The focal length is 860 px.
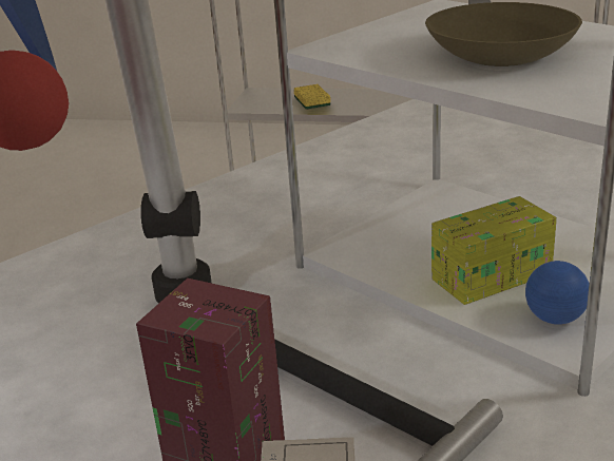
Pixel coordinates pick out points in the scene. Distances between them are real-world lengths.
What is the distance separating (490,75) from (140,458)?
492mm

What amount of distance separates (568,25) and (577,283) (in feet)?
0.868

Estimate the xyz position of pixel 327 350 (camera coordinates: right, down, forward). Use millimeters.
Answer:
(22, 129, 918)

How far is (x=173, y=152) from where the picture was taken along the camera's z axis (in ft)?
3.042

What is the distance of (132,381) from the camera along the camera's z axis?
0.895m

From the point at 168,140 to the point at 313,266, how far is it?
254mm

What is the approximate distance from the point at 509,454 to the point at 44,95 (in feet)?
1.640

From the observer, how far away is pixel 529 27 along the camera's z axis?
0.921 m

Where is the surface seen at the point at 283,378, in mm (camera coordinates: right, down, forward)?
(-24, 152, 882)

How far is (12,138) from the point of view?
529mm

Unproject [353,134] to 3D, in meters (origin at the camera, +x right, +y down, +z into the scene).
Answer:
(0.079, -0.162, 1.455)

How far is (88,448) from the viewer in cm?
80.9

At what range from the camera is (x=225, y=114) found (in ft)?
7.050

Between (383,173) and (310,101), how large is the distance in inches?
34.09

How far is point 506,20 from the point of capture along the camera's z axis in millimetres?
934

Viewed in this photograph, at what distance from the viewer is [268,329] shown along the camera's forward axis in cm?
66.1

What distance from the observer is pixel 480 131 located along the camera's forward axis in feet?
4.697
